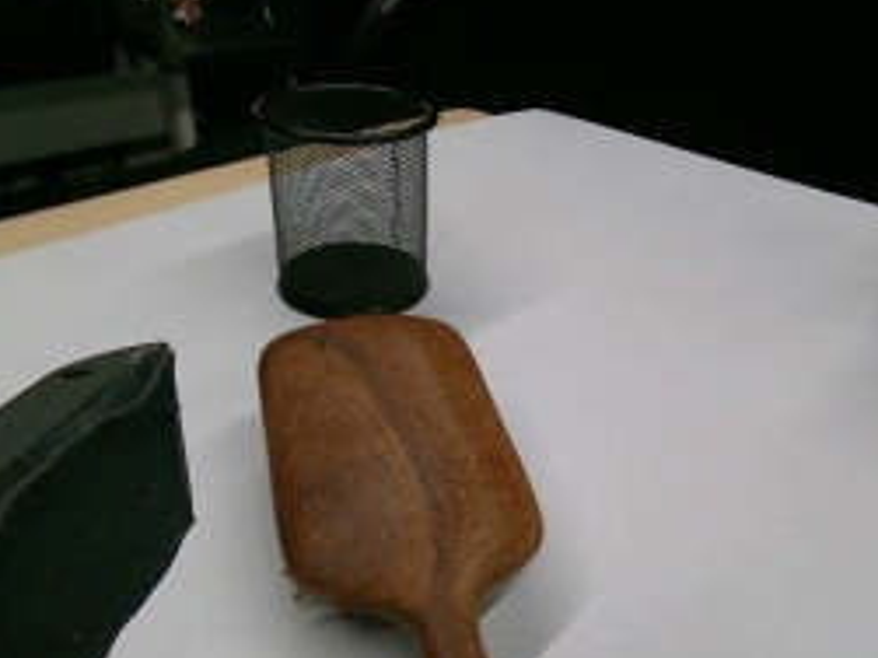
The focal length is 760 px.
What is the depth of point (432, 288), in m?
0.431
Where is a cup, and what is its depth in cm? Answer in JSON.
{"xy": [334, 187], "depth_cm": 35.4}
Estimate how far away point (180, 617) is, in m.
0.239
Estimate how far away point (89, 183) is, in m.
2.035
